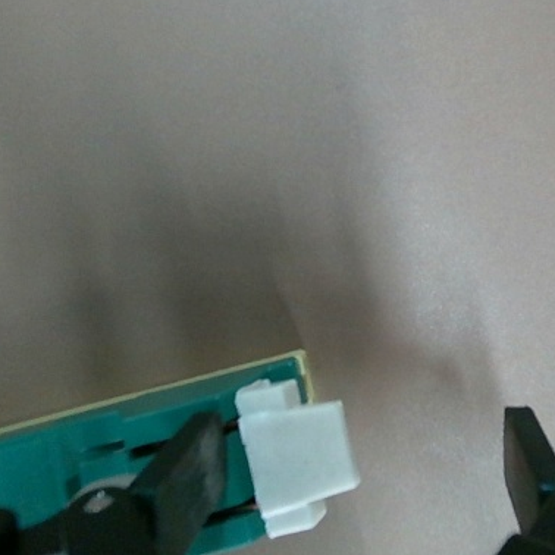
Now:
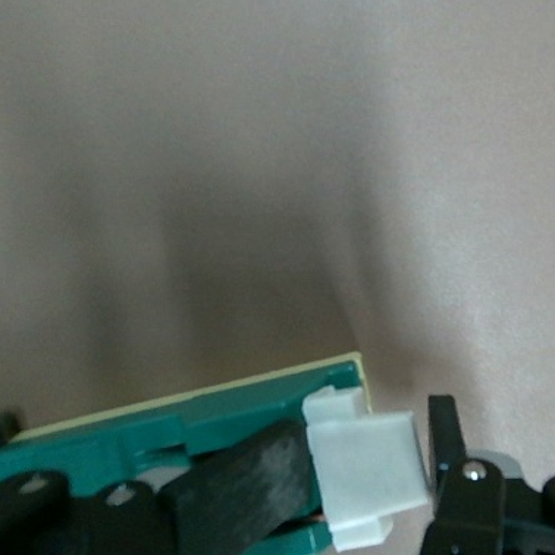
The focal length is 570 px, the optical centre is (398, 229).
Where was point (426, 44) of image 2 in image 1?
[412, 48]
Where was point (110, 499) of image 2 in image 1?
on the gripper
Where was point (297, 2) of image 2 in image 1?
[284, 4]
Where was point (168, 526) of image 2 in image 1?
on the gripper
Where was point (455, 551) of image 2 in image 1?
on the gripper
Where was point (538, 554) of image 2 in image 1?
on the gripper
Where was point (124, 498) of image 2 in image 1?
on the gripper
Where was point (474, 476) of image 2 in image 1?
on the gripper
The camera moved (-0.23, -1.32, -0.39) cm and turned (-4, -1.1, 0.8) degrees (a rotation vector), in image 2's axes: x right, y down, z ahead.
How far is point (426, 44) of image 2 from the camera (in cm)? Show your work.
Same point in image 1: (412, 48)
Lens distortion: small
Without the rotation = (412, 48) rotated by (4, 1.1, -0.8) degrees = (421, 3)
Parallax in y = 3 - 44 = -41 px
Pixels from centre = 3 - 229 = -226 px
Depth = (focal length * move down - pixels from centre * move ahead) / parallax = (570 * (-1.32) - (-226) * (-0.39)) / (-41) = (-752.4 - 88.14) / (-41) = -840.54 / (-41) = 20.5 cm
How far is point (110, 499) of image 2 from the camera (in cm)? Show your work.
Same point in image 1: it moves with the camera, so can't triangulate
Estimated depth ≈ 10.6 cm
